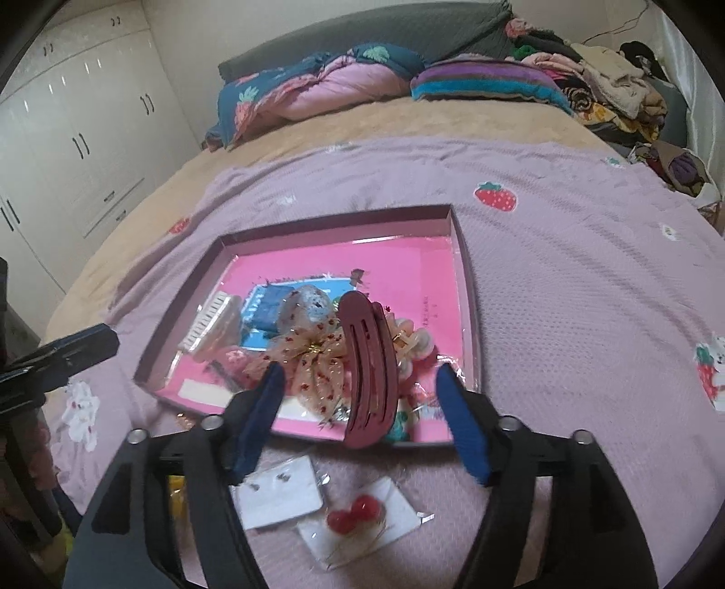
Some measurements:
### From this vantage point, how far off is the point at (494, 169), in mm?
359 mm

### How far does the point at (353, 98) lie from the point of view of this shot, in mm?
964 mm

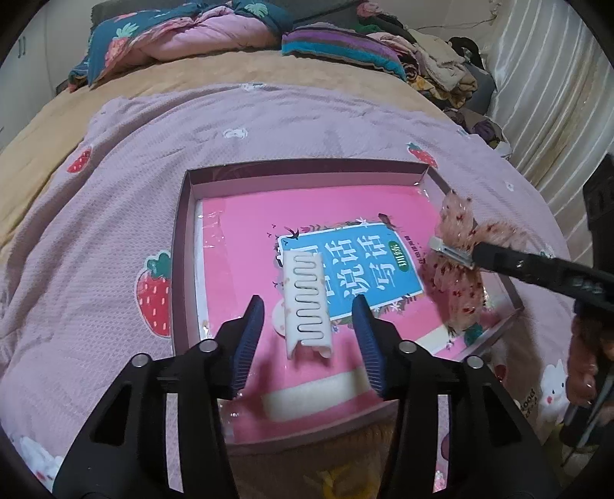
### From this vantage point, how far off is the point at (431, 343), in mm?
173 mm

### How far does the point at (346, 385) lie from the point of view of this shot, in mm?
146 mm

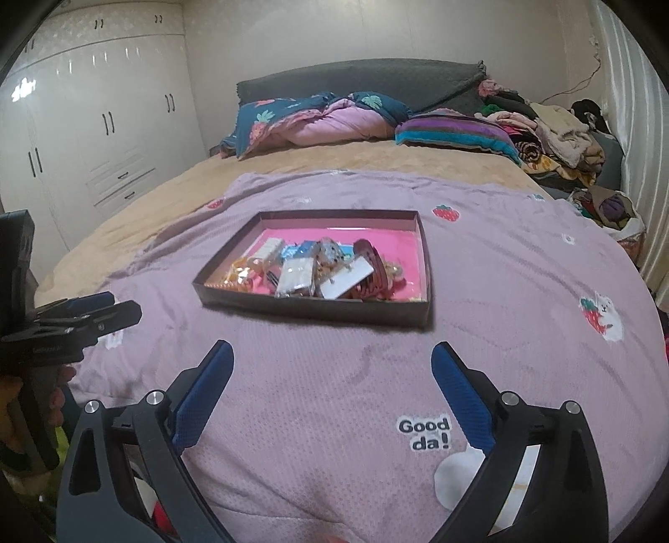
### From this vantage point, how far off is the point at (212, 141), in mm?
2446 mm

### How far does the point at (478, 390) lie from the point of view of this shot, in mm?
71 mm

